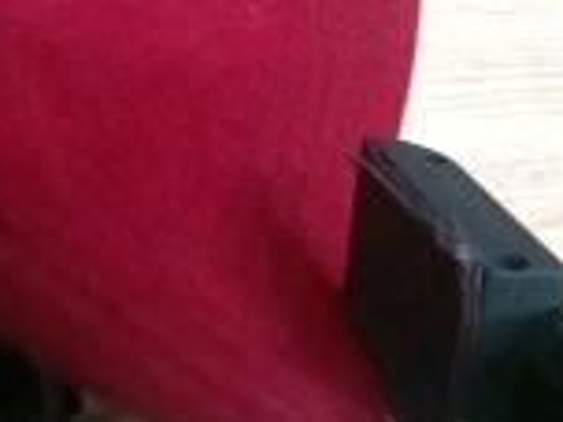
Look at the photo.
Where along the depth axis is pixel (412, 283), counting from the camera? About 8.8 cm
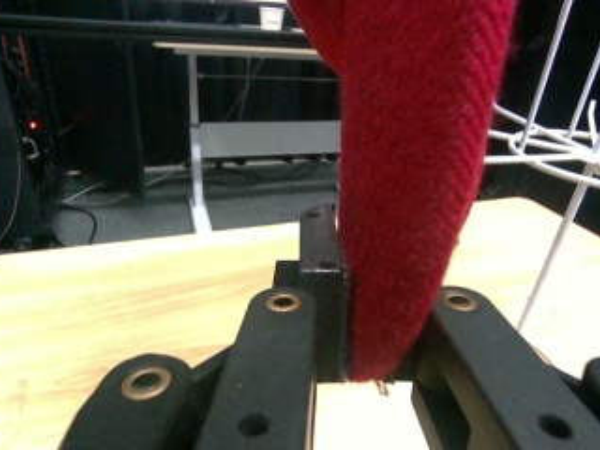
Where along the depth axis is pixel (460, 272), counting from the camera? About 48.0 cm
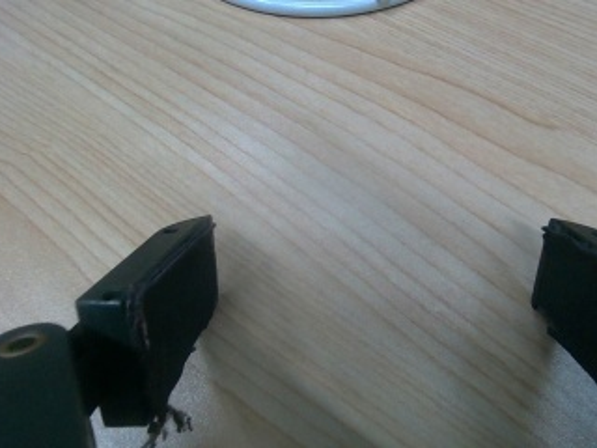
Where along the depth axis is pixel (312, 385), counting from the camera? About 9.8 cm
